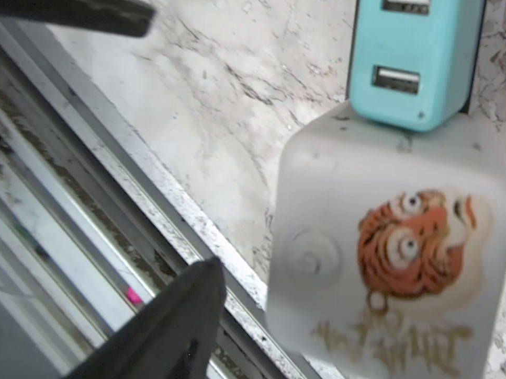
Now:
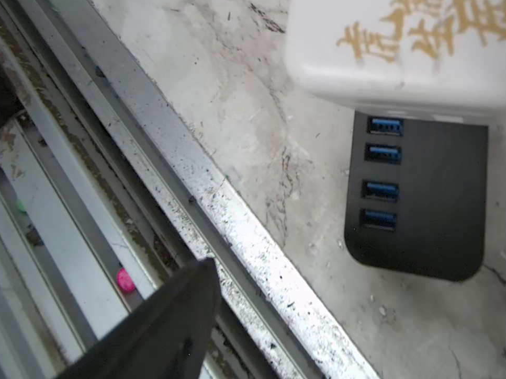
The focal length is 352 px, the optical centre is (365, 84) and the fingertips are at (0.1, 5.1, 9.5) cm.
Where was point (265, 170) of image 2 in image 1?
[250, 224]
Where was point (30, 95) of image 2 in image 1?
[7, 128]
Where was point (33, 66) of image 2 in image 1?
[3, 90]
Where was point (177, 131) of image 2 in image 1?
[163, 173]
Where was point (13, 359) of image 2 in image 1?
[50, 346]
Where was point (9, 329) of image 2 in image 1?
[41, 324]
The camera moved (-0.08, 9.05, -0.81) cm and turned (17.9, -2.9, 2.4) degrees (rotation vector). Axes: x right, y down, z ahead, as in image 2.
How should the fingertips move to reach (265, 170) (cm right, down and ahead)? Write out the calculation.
Match in image 1: (250, 224)
Lens distortion: small
Corrected for the turn = (250, 224) rotated by (-17.9, 2.9, -2.4) degrees = (258, 377)
Disparity in y = 377 - 170 = 207 px
Pixels from centre = 377 - 84 = 293 px
Depth = (focal length · move down - pixels from centre · move ahead) / disparity = (352 · 9.05 - 293 · (-0.81)) / 207 = (3185.6 - (-237.33)) / 207 = 3422.93 / 207 = 16.5 cm
Right of the camera ≈ -4.7 cm
Down from the camera ≈ 3.8 cm
From the fingertips = (right, down, depth) - fingertips = (-4.7, 3.8, 16.5) - (0.1, 5.1, 9.5) = (-4.8, -1.3, 7.0) cm
Between the fingers? no
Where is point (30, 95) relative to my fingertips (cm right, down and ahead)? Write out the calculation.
Match in image 1: (7, 128)
Lens distortion: small
Corrected for the turn = (7, 128) rotated by (-17.9, 2.9, -2.4) degrees = (14, 259)
Disparity in y = 259 - 95 = 164 px
Pixels from centre = 259 - 84 = 175 px
Depth = (focal length · move down - pixels from centre · move ahead) / disparity = (352 · 9.05 - 175 · (-0.81)) / 164 = (3185.6 - (-141.75)) / 164 = 3327.35 / 164 = 20.3 cm
Right of the camera = (x - centre x) · depth / focal length = (30 - 365) · 20.3 / 352 = -19.3 cm
Down from the camera = (y - centre y) · depth / focal length = (95 - 84) · 20.3 / 352 = 0.6 cm
From the fingertips = (right, down, depth) - fingertips = (-19.3, 0.6, 20.3) - (0.1, 5.1, 9.5) = (-19.4, -4.5, 10.8) cm
Between the fingers? no
